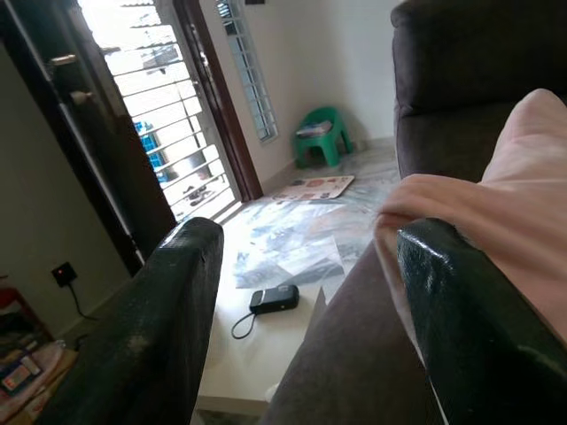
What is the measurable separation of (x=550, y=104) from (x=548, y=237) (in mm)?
293

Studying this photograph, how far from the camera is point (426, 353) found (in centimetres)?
8.5

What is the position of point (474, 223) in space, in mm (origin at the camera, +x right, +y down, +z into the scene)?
(109, 7, 209)

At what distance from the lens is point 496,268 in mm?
71

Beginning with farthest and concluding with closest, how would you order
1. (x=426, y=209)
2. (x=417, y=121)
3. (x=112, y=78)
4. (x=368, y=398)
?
(x=112, y=78), (x=417, y=121), (x=368, y=398), (x=426, y=209)

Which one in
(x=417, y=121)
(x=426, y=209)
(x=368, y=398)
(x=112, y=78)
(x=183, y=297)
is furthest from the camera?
(x=112, y=78)

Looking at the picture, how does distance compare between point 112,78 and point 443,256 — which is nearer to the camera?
point 443,256

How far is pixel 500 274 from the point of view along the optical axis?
70mm

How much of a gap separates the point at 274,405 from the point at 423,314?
0.35 meters

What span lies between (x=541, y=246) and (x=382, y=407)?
0.21m

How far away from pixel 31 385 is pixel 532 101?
1046 millimetres

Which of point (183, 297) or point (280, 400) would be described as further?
point (280, 400)

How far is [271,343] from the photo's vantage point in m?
0.81

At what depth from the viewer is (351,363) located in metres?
0.39

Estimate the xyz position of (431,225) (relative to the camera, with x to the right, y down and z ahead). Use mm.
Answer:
(37, 3, 92)

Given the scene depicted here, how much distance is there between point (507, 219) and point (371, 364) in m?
0.23

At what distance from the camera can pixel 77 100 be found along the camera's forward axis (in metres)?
0.92

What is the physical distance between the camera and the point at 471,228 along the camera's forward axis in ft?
0.68

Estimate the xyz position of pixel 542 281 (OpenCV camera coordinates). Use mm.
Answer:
(141, 38, 198)

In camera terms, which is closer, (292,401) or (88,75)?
(292,401)

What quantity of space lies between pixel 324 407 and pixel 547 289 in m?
0.23

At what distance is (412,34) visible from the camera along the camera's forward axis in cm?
72.9

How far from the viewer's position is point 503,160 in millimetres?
342
